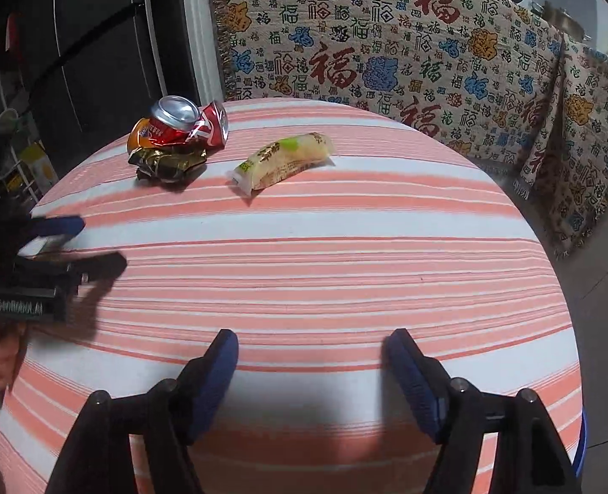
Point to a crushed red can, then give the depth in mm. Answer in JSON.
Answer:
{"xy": [190, 127], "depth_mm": 217}

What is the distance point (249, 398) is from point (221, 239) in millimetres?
104

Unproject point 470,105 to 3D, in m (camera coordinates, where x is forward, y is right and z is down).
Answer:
(0.539, 0.461, -0.408)

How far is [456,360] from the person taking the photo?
0.108 m

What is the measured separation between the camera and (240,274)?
0.150m

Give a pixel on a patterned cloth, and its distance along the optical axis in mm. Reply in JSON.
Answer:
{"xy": [401, 63], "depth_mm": 500}

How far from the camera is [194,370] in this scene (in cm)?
8.0

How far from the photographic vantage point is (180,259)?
16.0 centimetres

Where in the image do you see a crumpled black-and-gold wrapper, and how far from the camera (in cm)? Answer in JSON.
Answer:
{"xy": [169, 163], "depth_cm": 20.1}

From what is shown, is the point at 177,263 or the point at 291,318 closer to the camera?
the point at 291,318

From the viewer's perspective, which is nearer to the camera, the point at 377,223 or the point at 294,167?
the point at 377,223

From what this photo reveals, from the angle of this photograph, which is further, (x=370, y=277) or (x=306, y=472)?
(x=370, y=277)

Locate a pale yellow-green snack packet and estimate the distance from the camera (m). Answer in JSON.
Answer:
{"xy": [287, 161], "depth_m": 0.202}

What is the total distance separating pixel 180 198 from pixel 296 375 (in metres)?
0.174

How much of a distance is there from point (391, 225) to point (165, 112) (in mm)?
234

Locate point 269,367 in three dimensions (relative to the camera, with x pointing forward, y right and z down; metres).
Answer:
(0.113, -0.017, 0.057)

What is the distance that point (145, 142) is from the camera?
0.240 m

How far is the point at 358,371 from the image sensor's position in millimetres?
111

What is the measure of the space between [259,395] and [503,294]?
15.8cm

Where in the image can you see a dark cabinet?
[84,55]

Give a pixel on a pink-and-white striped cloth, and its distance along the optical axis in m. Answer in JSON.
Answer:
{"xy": [359, 266], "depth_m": 0.151}

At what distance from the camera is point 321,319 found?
0.427 ft

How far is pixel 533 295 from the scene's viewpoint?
12.6 cm
